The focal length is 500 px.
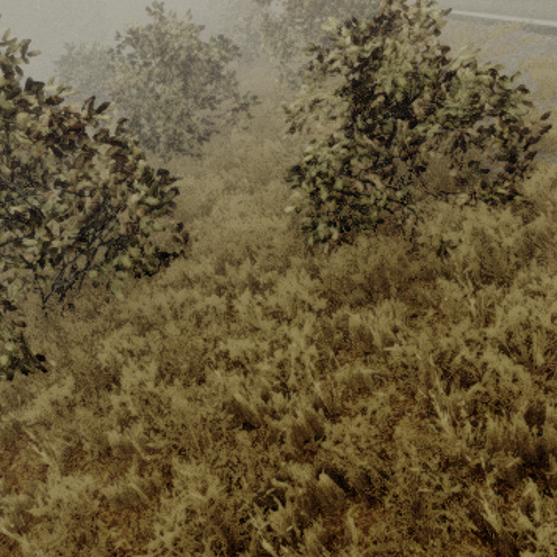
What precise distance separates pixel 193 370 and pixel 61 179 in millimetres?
2676

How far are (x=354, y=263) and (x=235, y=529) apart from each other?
2753 mm

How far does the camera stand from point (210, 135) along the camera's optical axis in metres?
11.8

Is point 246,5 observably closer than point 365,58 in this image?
No

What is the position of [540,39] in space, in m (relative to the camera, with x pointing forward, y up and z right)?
(11.08, 5.00, 5.30)

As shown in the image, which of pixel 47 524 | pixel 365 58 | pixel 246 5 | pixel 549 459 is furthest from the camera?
pixel 246 5

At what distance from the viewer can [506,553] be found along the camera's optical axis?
122 inches

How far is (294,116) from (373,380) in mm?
3245

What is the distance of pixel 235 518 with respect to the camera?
3.35 m

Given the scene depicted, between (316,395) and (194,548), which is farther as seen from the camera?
(316,395)

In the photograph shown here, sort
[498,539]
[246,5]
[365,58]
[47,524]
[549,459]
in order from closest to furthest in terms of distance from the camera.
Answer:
[498,539]
[549,459]
[47,524]
[365,58]
[246,5]

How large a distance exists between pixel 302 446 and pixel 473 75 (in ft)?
12.0

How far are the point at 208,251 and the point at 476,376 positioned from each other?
342cm

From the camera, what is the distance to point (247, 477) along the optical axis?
138 inches

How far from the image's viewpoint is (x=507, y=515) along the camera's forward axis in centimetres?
334

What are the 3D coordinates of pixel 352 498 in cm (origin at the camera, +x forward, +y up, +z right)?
(362, -144, 45)

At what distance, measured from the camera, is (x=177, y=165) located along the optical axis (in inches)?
413

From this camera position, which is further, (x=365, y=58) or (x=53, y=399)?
(x=365, y=58)

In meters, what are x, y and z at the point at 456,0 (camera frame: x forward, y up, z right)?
(17.91, 9.70, 6.00)

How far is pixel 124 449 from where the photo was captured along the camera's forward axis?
14.1 feet

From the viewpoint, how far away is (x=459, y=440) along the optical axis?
137 inches

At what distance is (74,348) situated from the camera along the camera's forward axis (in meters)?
5.11
